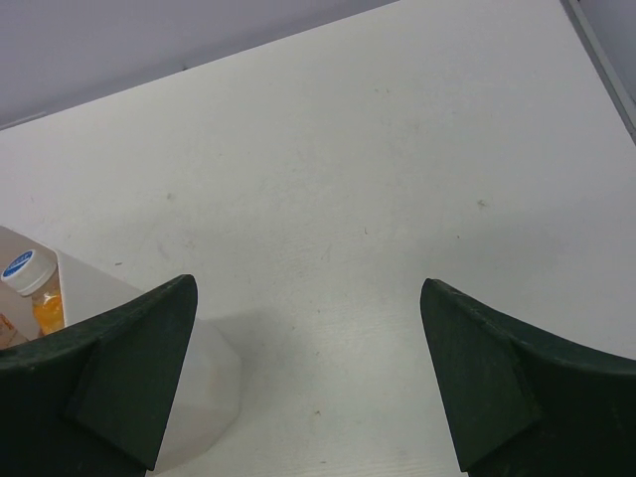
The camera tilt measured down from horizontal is 64°.
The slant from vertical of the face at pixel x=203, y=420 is 2°.
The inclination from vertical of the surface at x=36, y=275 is 30°.
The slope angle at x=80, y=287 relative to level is 86°.
